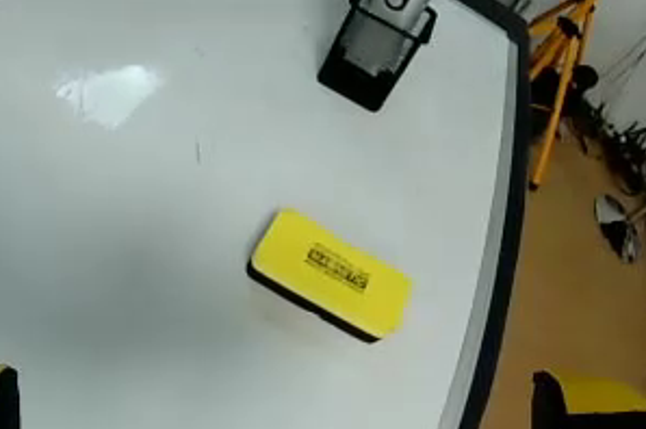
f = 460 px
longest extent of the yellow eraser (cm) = 11.0
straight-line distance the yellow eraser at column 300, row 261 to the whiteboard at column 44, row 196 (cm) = 18.8
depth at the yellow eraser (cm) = 30.2
